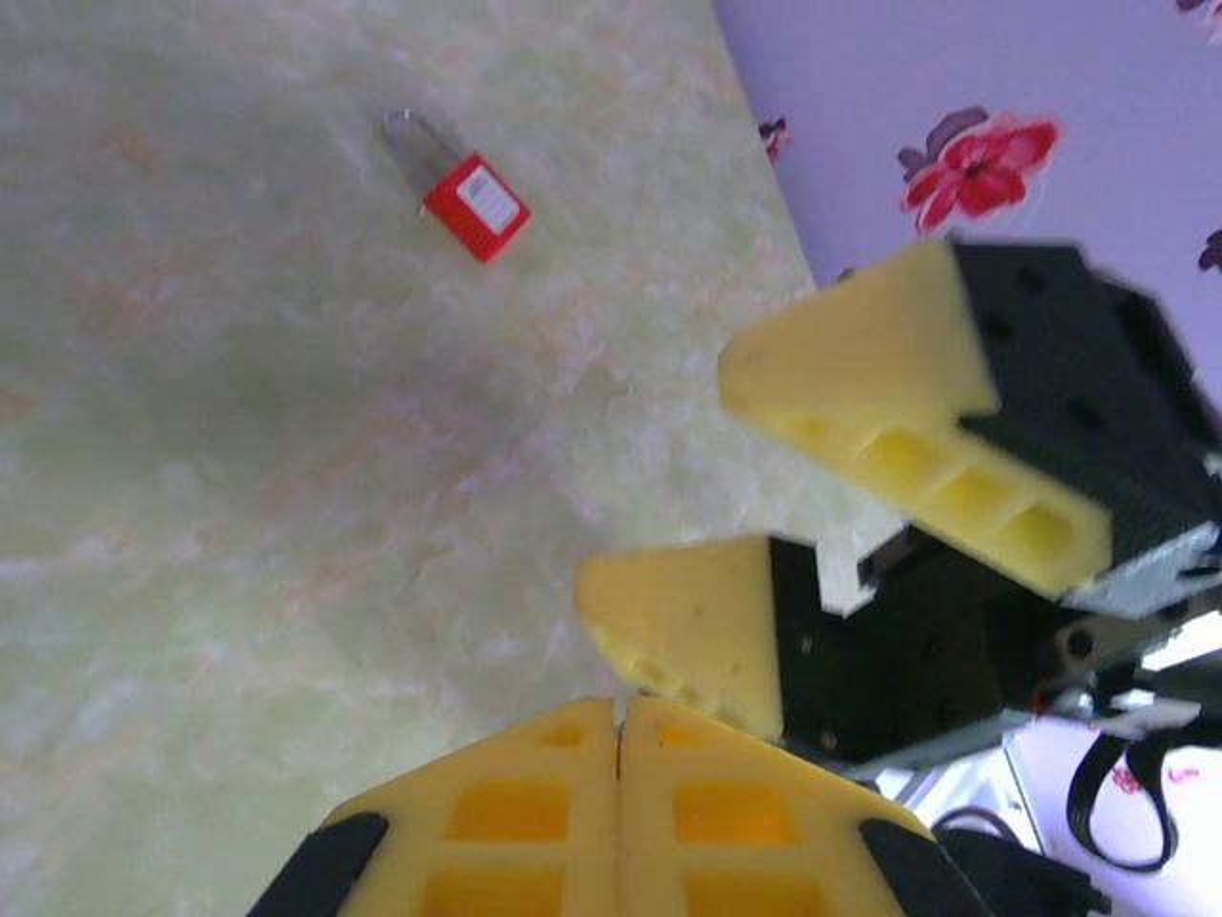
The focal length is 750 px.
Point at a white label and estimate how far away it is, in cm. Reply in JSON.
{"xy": [482, 191], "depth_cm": 39.6}
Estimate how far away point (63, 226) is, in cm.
28.2
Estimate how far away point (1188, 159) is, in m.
0.493
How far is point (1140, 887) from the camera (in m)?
0.597
